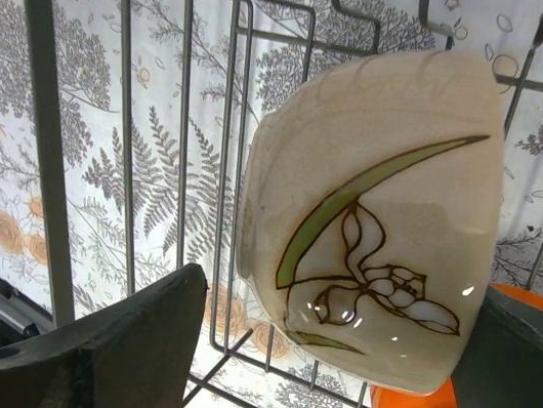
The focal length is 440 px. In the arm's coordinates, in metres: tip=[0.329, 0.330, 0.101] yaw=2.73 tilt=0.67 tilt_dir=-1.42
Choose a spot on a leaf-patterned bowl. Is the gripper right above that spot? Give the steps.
Leaf-patterned bowl: pixel (372, 197)
Spot straight below the gripper: (318, 271)
Gap right in the picture ≈ 0.027 m
Gap up in the picture ≈ 0.037 m
Picture right, in the arm's axes = (cos(yaw), sin(yaw)) = (cos(2.73), sin(2.73)) = (-0.916, 0.400)
Picture up, in the arm's axes = (-sin(yaw), cos(yaw)) = (-0.400, -0.916)
Move = gap right × picture right + gap up × picture up = 0.027 × (-0.916, 0.400) + 0.037 × (-0.400, -0.916) = (-0.040, -0.023) m
New position = tip + move = (0.329, 0.330) + (-0.040, -0.023) = (0.289, 0.307) m
Distance to move = √((-0.040)² + (-0.023)²) = 0.046 m
Lined up (within 0.02 m)? 0.046 ≥ 0.02, so no
